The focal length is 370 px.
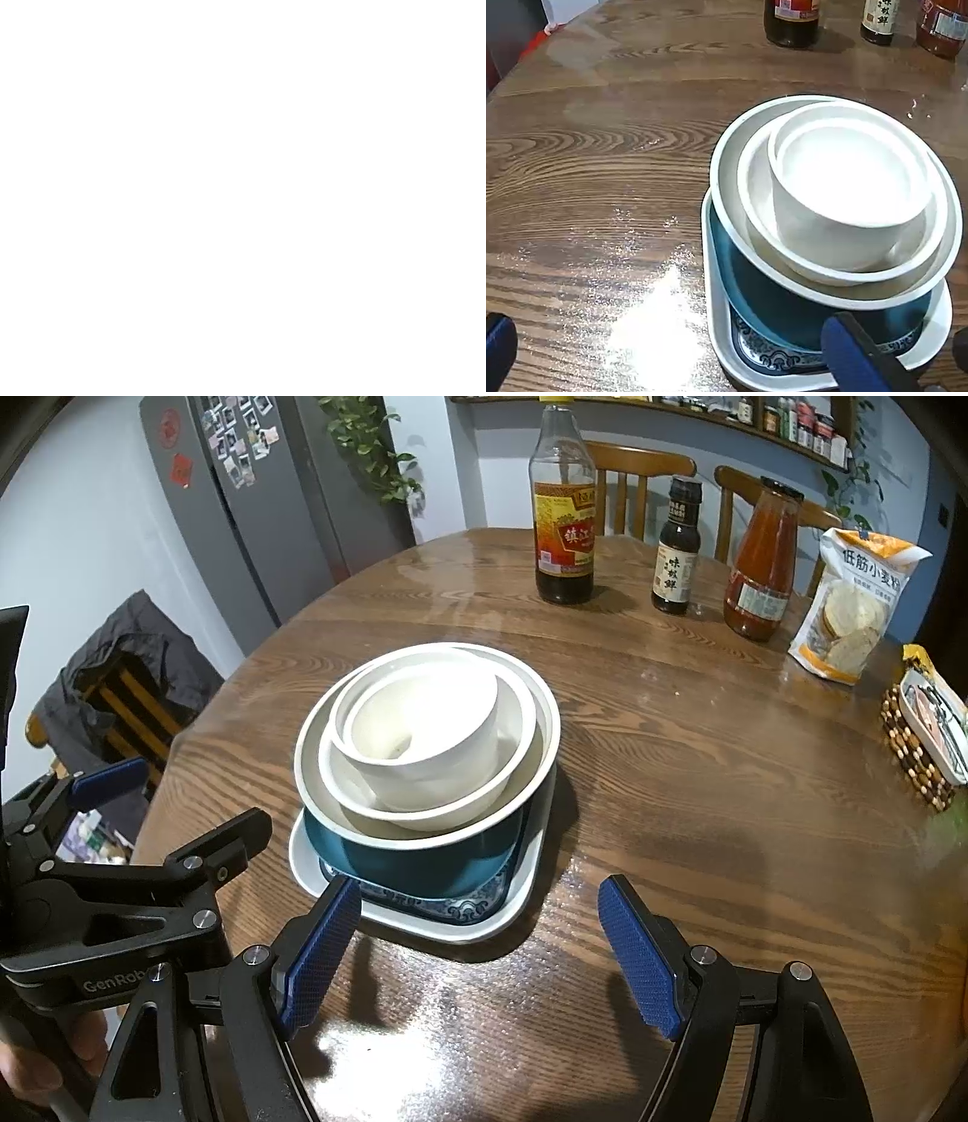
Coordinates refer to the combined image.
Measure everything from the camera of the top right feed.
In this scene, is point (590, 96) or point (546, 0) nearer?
point (590, 96)

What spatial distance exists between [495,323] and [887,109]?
357 mm

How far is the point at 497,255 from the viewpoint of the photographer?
0.752ft

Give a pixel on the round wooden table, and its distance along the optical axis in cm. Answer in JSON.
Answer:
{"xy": [566, 192], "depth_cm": 26.6}

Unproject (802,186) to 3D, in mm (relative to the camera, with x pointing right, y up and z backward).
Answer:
(36, 5, -172)

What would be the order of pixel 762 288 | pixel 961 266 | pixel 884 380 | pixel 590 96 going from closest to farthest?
1. pixel 884 380
2. pixel 762 288
3. pixel 961 266
4. pixel 590 96

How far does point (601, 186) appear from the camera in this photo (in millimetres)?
270

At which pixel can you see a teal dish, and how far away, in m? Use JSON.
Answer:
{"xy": [763, 294], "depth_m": 0.192}

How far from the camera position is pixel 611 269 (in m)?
0.23

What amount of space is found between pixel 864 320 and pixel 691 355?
99 millimetres

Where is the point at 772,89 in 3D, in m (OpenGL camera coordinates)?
(0.046, 0.102, -0.343)

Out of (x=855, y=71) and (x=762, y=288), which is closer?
(x=762, y=288)

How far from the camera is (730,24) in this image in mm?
433

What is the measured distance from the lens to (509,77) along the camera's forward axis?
0.38 metres

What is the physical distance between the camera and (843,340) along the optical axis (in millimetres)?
98

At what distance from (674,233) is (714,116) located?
124 mm

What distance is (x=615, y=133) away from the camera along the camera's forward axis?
306 millimetres

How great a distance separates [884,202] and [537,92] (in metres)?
0.36

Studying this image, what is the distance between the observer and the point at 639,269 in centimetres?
22.8
